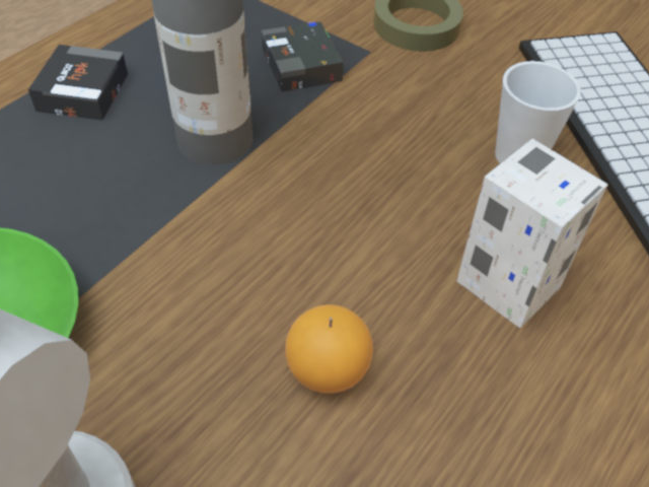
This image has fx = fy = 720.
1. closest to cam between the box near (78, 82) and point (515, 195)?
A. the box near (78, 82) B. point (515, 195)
B
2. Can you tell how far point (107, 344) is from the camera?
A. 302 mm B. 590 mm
B
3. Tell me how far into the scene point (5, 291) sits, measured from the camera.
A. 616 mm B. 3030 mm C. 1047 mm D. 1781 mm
A
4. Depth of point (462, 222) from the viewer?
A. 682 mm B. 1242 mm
A
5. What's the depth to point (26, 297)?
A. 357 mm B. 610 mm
B
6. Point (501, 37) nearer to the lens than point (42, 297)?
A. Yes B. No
B
